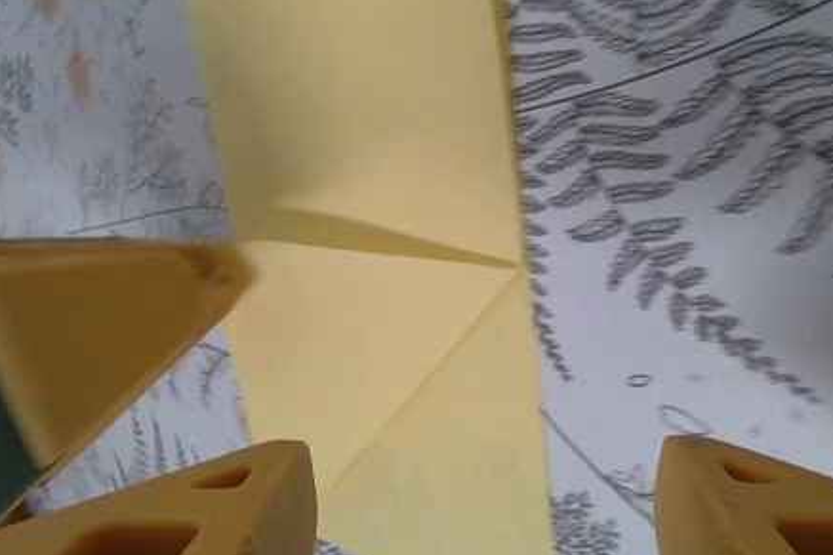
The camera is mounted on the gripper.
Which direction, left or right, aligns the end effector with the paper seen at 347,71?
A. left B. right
A. left
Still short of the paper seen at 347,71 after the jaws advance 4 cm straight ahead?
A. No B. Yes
B. Yes
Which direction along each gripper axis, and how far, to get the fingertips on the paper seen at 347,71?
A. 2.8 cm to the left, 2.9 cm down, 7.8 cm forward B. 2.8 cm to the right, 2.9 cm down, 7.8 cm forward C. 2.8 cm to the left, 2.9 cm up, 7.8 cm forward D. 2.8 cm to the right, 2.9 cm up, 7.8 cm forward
C. 2.8 cm to the left, 2.9 cm up, 7.8 cm forward
